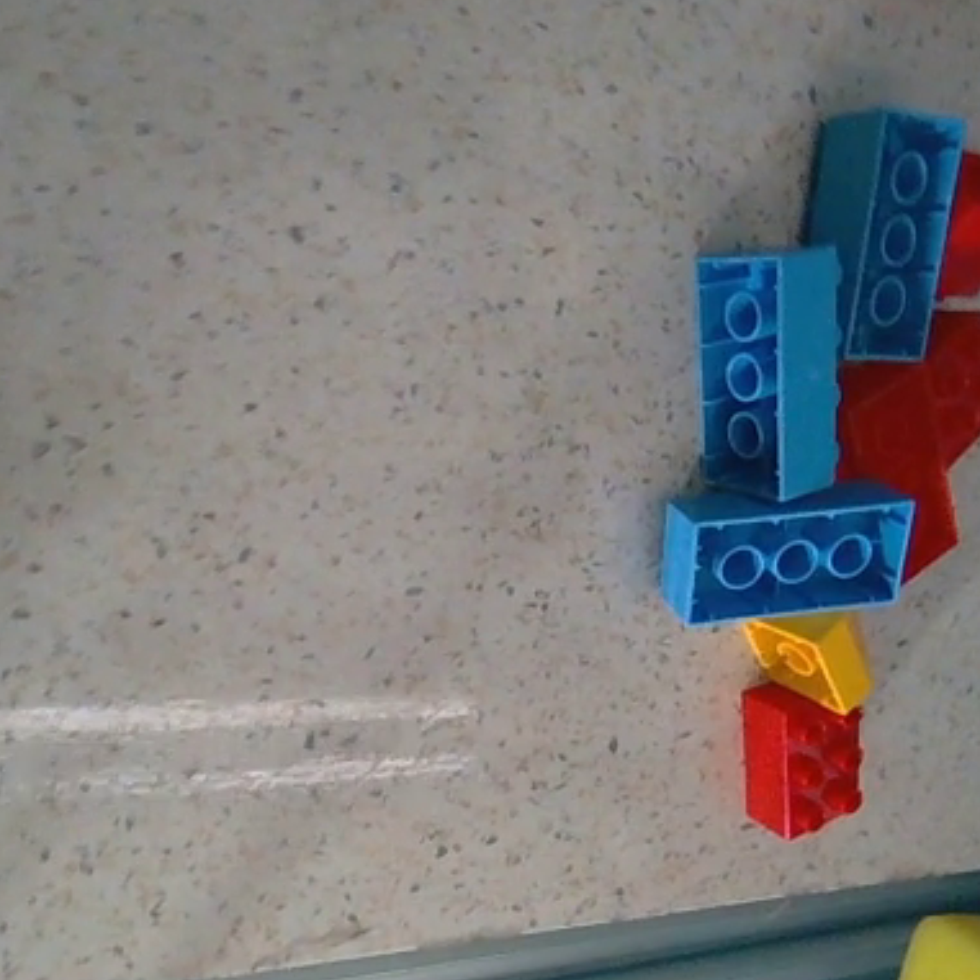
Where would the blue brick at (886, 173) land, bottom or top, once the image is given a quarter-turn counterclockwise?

Top.

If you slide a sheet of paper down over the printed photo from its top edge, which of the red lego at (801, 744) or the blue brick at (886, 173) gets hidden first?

The blue brick.

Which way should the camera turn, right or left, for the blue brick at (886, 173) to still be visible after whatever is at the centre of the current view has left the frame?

Right.

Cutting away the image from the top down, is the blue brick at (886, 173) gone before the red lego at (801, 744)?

Yes.

